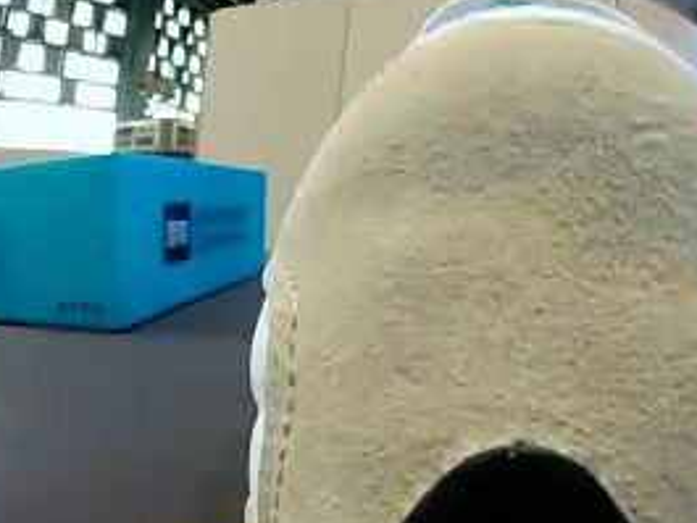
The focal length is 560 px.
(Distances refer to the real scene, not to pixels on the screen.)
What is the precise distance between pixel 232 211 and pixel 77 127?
5.812 meters

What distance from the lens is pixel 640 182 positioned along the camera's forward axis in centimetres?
6.7

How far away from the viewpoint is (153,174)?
0.470 m

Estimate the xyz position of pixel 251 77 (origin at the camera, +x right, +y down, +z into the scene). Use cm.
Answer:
(-52.6, -91.4, 268.2)

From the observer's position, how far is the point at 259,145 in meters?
2.715

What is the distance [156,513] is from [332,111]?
2.491 meters

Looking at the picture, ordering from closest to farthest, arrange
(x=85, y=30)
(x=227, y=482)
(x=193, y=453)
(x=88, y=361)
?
(x=227, y=482), (x=193, y=453), (x=88, y=361), (x=85, y=30)

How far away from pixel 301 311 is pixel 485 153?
34mm

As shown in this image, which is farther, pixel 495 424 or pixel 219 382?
pixel 219 382

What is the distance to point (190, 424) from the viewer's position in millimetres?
254

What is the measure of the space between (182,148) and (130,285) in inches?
157.10

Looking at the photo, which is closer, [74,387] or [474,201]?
[474,201]

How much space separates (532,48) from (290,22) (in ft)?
9.080

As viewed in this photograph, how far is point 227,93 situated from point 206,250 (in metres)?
2.365

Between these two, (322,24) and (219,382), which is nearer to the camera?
(219,382)

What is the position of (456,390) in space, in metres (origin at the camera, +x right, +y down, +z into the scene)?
(0.013, 0.016, 0.068)

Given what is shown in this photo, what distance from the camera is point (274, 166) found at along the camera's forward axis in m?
2.696

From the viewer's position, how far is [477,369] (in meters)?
0.068

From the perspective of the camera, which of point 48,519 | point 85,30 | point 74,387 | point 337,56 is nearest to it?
point 48,519

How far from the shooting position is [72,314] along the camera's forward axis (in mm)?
437

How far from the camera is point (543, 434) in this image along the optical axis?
63 millimetres

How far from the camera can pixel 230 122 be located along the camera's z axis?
276.0 cm

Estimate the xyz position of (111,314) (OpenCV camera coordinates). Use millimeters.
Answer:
(-198, 37, 429)
